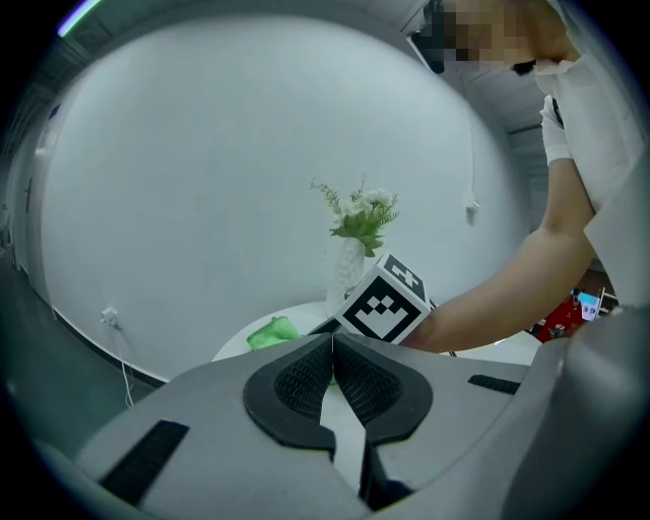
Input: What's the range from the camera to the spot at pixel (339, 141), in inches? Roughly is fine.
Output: 18in
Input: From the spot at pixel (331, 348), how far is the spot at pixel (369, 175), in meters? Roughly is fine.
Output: 0.56m
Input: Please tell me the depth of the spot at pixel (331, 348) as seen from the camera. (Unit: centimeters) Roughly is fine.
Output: 10cm
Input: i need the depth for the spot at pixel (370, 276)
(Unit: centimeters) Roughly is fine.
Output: 14cm
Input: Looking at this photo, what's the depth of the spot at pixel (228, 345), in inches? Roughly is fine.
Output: 8in
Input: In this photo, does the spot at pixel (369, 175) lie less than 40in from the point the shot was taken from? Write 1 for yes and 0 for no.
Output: 1
